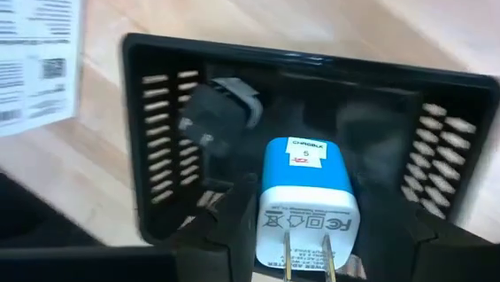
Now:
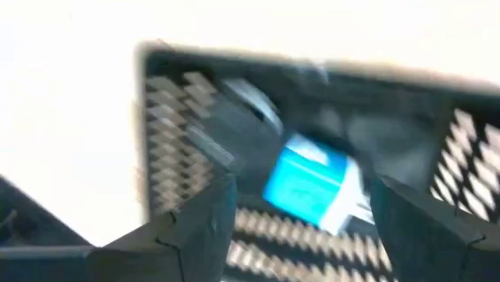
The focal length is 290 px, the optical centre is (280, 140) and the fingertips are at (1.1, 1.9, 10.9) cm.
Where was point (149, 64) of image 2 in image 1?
[133, 53]
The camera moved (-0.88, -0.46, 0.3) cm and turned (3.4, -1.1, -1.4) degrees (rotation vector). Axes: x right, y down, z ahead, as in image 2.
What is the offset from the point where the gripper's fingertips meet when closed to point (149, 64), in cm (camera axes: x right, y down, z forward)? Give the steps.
Same point in image 1: (133, 53)
Lens distortion: small
With the camera's turn undone = (133, 53) rotated by (-3.4, 1.1, 1.4) degrees = (144, 69)
Parallax in x = 144 − 149 = -5 px, too small to triangulate
Depth by eye ≈ 16.6 cm
Right of the camera = (x − centre x) × depth ÷ focal length = (149 − 280) × 16.6 ÷ 290 = -7.5 cm
Down from the camera = (y − centre y) × depth ÷ focal length = (64 − 140) × 16.6 ÷ 290 = -4.4 cm
From the fingertips = (right, down, depth) − fingertips = (-7.5, -4.4, 16.6) − (1.1, 1.9, 10.9) = (-8.6, -6.3, 5.7) cm
Would closing now pinch that exact spot? no
